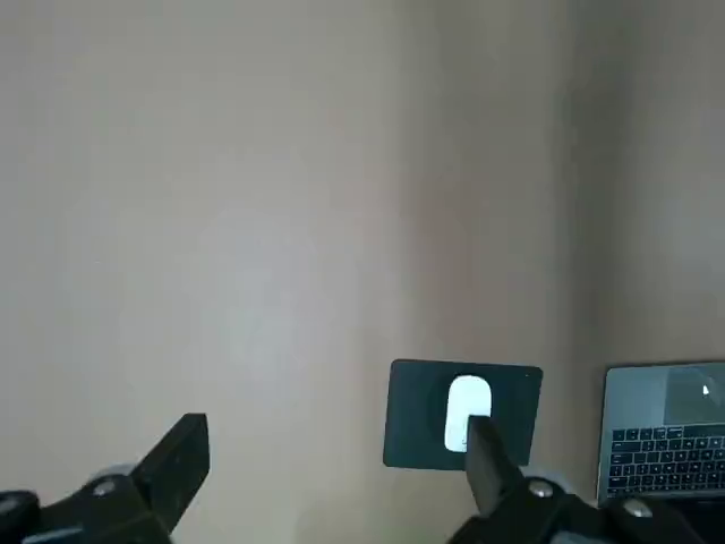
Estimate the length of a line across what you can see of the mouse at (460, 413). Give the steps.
Real size ≈ 5.4 cm
Opposite edges: (446, 412), (485, 415)
Size in the image = √((485 − 446)² + (415 − 412)²) = 39 px
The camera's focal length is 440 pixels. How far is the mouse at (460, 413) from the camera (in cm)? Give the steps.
Distance = focal length × real size / size in the image = 440 × 5.4 / 39 = 60.9 cm
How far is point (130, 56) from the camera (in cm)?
51.0
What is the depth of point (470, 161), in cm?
53.9
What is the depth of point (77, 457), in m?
0.612
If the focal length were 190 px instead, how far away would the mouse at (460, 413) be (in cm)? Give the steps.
Distance = focal length × real size / size in the image = 190 × 5.4 / 39 = 26.3 cm
